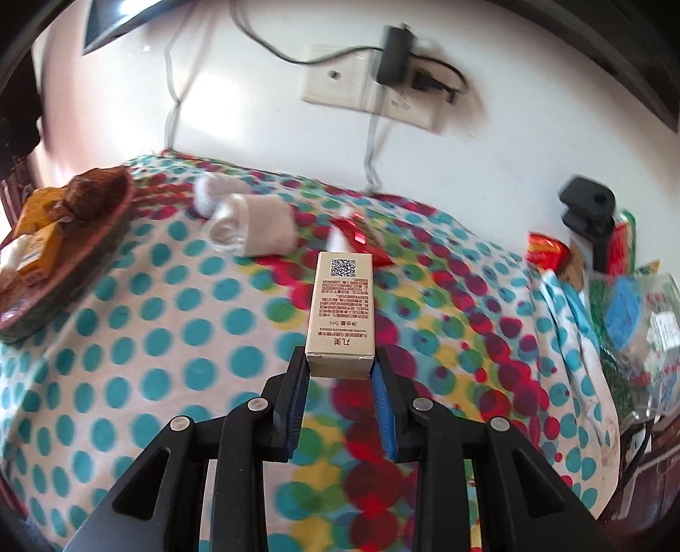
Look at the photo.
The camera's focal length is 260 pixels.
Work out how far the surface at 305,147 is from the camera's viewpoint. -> The depth is 0.329 metres.
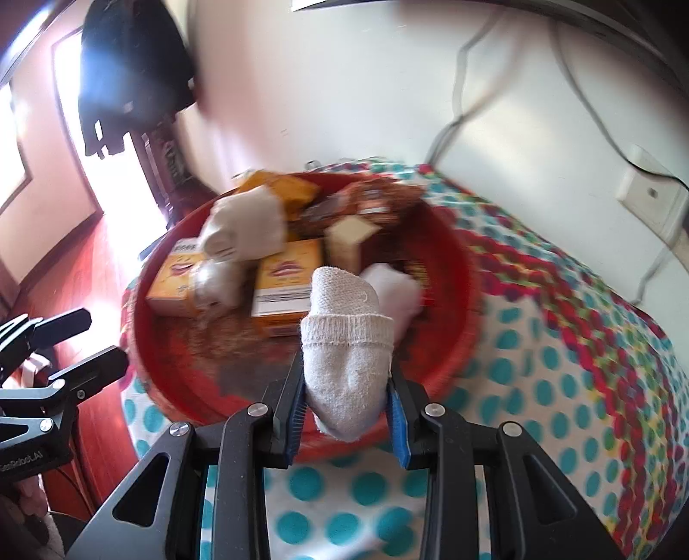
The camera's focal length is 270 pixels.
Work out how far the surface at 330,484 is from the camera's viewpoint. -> The depth is 0.138 metres.
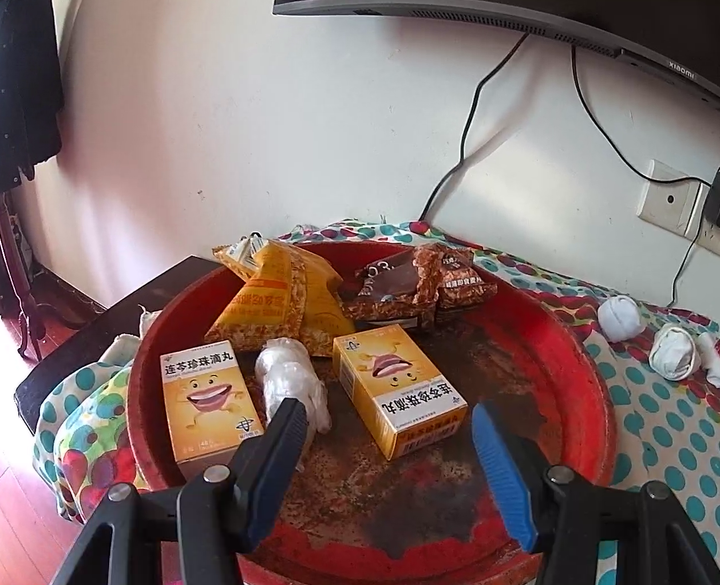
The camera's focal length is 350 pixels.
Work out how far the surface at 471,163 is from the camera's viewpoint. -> The depth is 0.432 metres.
